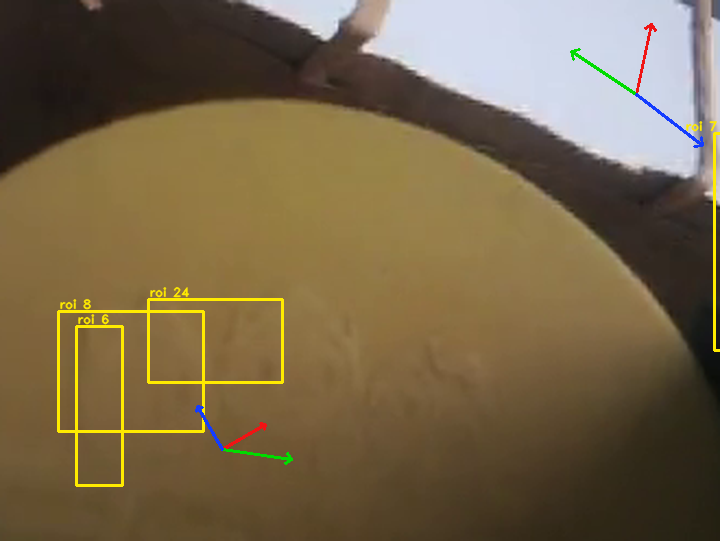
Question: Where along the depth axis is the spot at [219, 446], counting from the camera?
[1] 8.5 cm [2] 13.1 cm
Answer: [1] 8.5 cm

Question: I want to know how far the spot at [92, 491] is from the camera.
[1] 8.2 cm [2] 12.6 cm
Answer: [1] 8.2 cm

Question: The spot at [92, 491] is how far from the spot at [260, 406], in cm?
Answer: 1.4 cm

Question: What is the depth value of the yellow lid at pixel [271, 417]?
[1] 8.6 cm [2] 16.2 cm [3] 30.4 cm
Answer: [1] 8.6 cm

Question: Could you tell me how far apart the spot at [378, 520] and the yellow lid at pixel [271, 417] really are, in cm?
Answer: 1.1 cm

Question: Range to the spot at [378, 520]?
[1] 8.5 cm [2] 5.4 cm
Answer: [1] 8.5 cm

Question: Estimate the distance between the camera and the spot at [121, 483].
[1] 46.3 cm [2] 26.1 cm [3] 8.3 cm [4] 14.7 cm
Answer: [3] 8.3 cm

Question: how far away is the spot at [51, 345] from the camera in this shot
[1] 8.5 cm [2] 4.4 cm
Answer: [1] 8.5 cm

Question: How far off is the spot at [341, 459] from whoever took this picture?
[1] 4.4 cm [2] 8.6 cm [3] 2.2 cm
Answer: [2] 8.6 cm

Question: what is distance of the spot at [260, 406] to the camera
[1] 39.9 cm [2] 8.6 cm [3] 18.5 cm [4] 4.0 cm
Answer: [2] 8.6 cm

